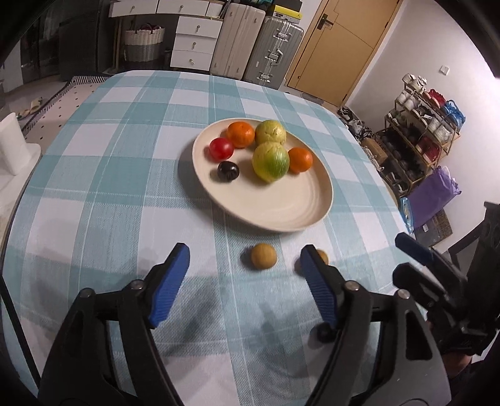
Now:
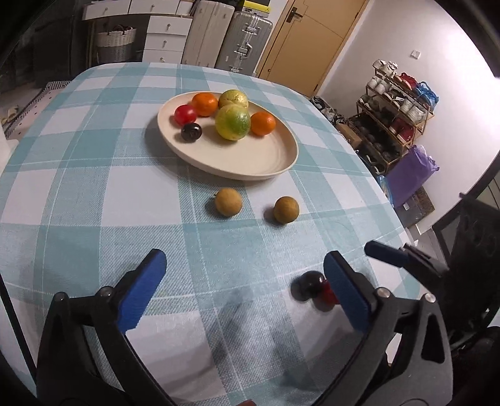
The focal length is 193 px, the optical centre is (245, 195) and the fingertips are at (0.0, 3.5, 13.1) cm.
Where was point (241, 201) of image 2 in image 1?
[275, 256]
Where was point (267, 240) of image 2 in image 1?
[295, 290]
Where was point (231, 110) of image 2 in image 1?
[270, 151]
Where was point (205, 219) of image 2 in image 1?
[240, 271]
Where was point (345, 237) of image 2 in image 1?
[365, 281]
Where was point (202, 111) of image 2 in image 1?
[239, 144]
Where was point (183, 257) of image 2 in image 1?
[218, 308]
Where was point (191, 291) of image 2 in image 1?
[224, 337]
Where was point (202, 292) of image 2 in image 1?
[233, 338]
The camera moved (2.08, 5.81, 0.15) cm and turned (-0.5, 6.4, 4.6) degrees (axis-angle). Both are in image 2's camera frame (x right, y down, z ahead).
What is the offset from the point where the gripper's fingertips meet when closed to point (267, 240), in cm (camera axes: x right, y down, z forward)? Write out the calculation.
In image 1: (295, 290)
Lens distortion: too large to triangulate
Depth by eye ≈ 21.3 cm
Right of the camera ≈ 2.6 cm
Down from the camera ≈ 5.0 cm
Offset = (right, down, depth) - fingertips = (2.6, 5.0, 21.3) - (0.0, 3.5, 13.1) = (2.6, 1.5, 8.2) cm
Between the fingers? no
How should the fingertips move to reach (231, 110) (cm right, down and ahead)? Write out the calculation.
In image 1: (270, 151)
Lens distortion: too large to triangulate
Depth by eye ≈ 25.6 cm
Right of the camera ≈ -2.0 cm
Down from the camera ≈ -12.2 cm
Offset = (right, down, depth) - fingertips = (-2.0, -12.2, 25.6) - (0.0, 3.5, 13.1) = (-2.0, -15.7, 12.5) cm
Between the fingers? no
